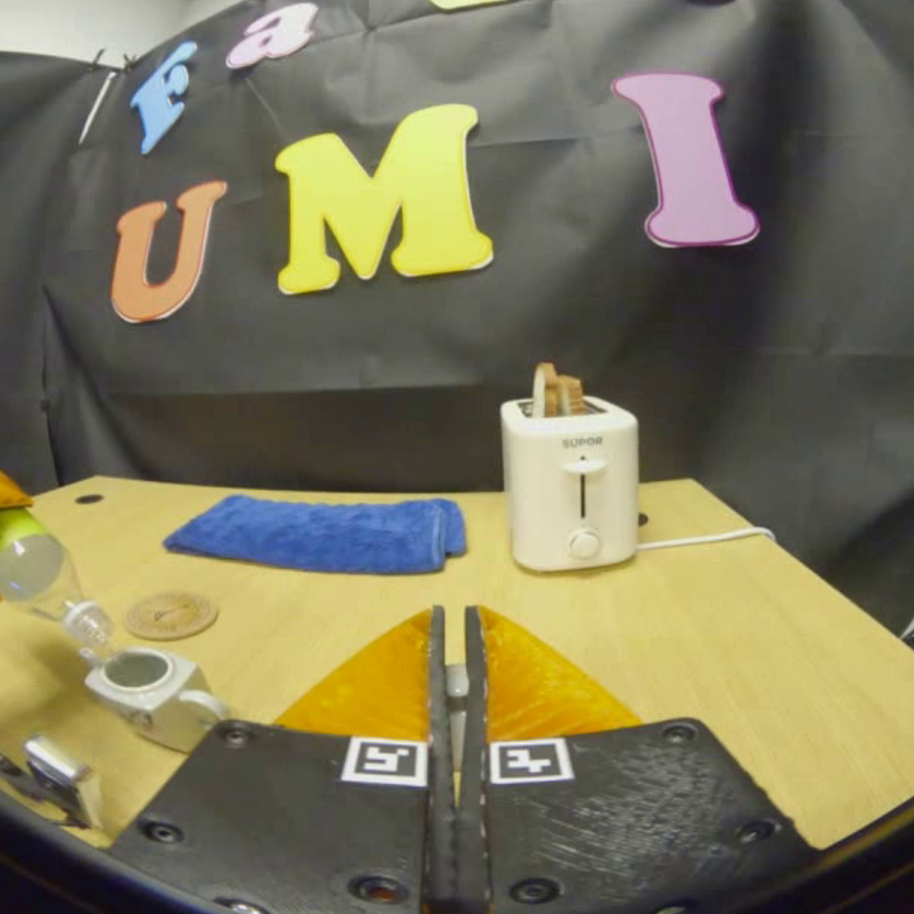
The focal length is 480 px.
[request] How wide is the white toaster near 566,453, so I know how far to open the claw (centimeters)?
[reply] around 12.5 cm
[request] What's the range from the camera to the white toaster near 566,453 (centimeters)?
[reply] around 41.5 cm
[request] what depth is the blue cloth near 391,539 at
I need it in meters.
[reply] around 0.510 m
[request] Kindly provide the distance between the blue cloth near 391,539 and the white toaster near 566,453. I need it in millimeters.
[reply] around 231 mm
